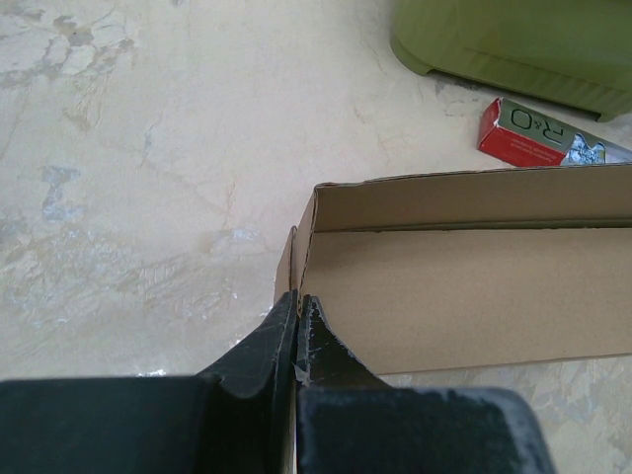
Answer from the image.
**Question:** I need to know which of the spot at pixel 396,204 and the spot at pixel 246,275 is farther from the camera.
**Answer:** The spot at pixel 246,275.

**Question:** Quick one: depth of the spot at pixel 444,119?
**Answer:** 44.9 cm.

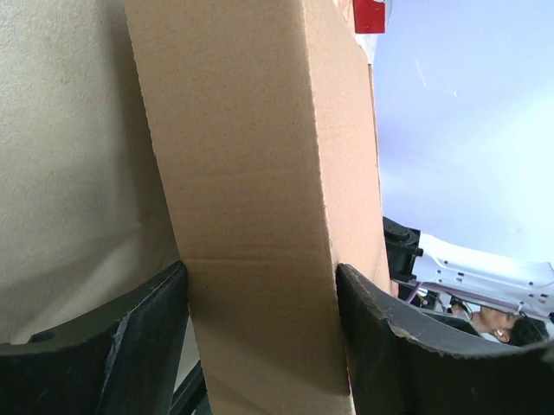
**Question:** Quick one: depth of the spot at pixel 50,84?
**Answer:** 11.6 cm.

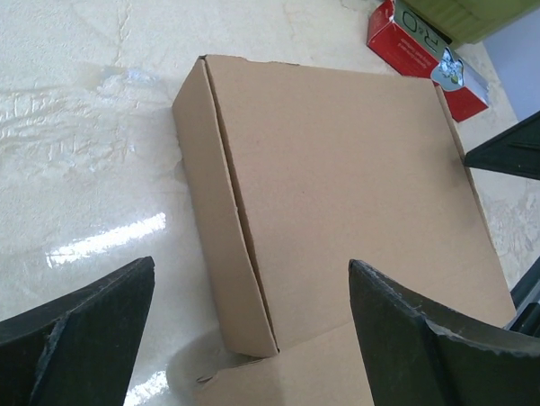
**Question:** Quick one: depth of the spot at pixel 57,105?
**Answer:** 22.3 cm.

